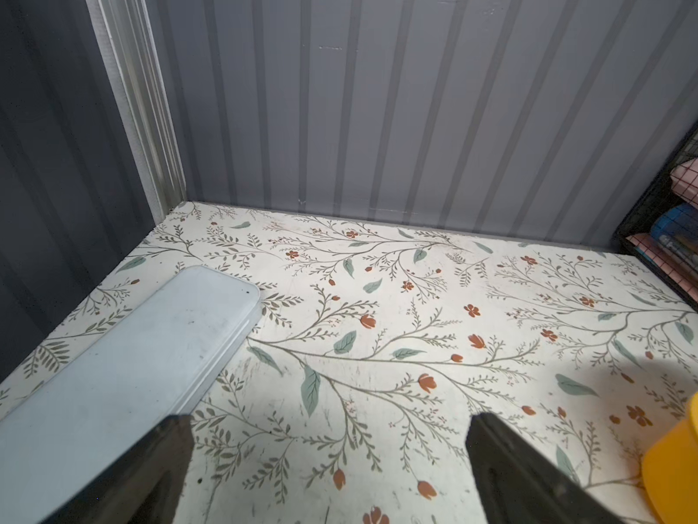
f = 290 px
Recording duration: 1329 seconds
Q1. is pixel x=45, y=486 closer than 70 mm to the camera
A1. no

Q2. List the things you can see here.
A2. A pale blue case, a yellow object, a black wire basket with folded cloths, a floral-patterned surface, grey striped walls and two dark gripper fingers.

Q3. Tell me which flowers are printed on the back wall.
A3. None; the back wall has vertical stripes.

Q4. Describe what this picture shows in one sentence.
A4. A gripper is held over a white surface with a floral pattern, with a pale blue case on the left, a yellow object and a black wire basket of cloths on the right, and a grey striped wall behind.

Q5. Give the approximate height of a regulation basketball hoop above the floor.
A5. About 3.05 metres (10 feet)

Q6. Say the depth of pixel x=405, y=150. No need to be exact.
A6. Estimated at 416 mm.

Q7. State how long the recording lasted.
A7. 1329 seconds

